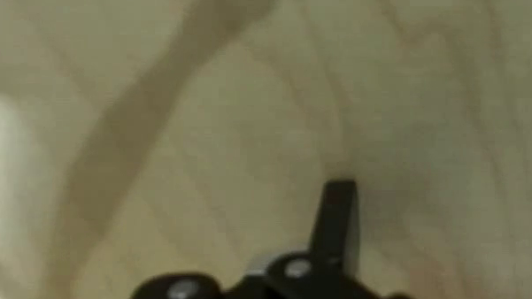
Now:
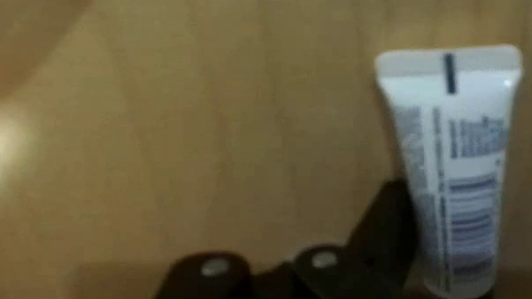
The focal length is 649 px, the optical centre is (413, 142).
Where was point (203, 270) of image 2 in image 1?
on the gripper
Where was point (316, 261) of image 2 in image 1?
on the gripper
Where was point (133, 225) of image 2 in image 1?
out of view
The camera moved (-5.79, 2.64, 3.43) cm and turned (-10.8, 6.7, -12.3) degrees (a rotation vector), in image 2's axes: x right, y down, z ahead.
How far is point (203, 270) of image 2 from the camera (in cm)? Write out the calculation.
Same point in image 1: it moves with the camera, so can't triangulate
Estimated depth ≈ 11.0 cm
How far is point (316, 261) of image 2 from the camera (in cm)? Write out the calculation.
Same point in image 1: it moves with the camera, so can't triangulate
Estimated depth ≈ 11.6 cm
